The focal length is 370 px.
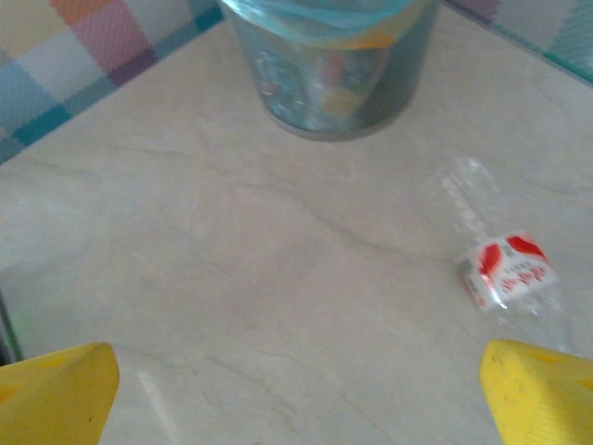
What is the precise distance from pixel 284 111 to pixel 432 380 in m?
0.33

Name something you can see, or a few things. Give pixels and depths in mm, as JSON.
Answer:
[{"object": "table", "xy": [232, 260], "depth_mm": 406}, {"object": "red-labelled bottle", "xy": [505, 269], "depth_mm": 298}]

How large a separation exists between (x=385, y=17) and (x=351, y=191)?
0.612ft

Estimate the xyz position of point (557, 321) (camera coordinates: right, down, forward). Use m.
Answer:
(0.244, 0.090, 0.332)

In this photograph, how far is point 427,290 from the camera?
0.36 m

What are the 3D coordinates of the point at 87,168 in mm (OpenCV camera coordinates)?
(-280, -76, 495)

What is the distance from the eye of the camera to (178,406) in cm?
35.1

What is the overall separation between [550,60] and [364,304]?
0.40 metres

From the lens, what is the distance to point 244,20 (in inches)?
13.06

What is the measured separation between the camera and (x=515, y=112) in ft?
1.41

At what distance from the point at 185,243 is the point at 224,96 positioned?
221mm

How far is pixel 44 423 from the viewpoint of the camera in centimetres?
6.8

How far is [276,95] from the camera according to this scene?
422 millimetres

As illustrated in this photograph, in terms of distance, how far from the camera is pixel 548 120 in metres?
0.42

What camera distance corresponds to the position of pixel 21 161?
520mm

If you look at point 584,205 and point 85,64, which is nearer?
point 584,205

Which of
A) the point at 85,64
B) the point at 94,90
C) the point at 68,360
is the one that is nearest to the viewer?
the point at 68,360

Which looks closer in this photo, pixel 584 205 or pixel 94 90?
pixel 584 205
